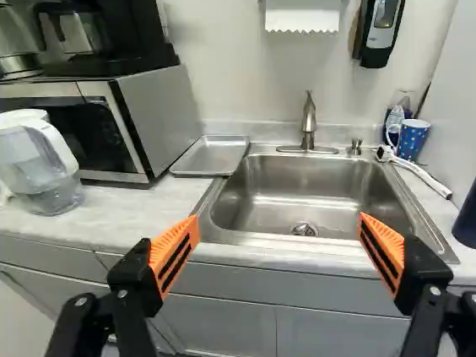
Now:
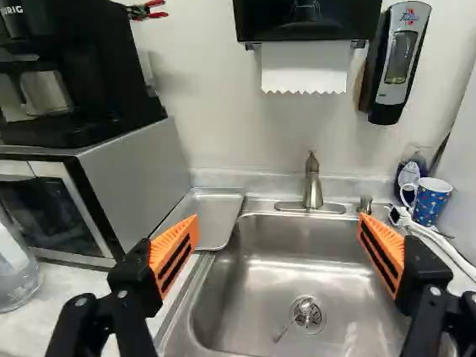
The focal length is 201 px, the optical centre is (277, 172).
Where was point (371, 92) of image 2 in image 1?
[363, 38]
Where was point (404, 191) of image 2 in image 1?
[390, 133]
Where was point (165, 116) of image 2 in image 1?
[178, 63]
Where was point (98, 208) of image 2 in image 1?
[132, 127]
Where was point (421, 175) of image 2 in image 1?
[405, 117]
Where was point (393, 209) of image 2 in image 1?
[379, 148]
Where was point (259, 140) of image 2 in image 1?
[262, 89]
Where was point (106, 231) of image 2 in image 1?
[139, 149]
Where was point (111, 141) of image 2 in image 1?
[140, 73]
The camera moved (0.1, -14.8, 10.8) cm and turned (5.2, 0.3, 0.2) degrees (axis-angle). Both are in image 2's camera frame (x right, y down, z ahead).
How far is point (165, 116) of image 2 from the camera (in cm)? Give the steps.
Match in image 1: (178, 63)
Lens distortion: small
With the camera's turn undone = (178, 63) rotated by (-5.2, -0.3, -0.2) degrees = (181, 86)
Disparity in y = 86 - 116 = -30 px
Pixels from centre = 86 - 172 = -86 px
Depth = (focal length * move down - pixels from centre * move ahead) / disparity = (201 * (-14.8) - (-86) * 10.8) / (-30) = (-2974.8 - (-928.8)) / (-30) = -2046 / (-30) = 68.2 cm
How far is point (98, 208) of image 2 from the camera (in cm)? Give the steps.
Match in image 1: (132, 127)
Lens distortion: small
With the camera's turn undone = (132, 127) rotated by (-5.2, -0.3, -0.2) degrees = (133, 146)
Disparity in y = 146 - 208 = -62 px
Pixels from centre = 146 - 172 = -26 px
Depth = (focal length * move down - pixels from centre * move ahead) / disparity = (201 * (-14.8) - (-26) * 10.8) / (-62) = (-2974.8 - (-280.8)) / (-62) = -2694 / (-62) = 43.5 cm
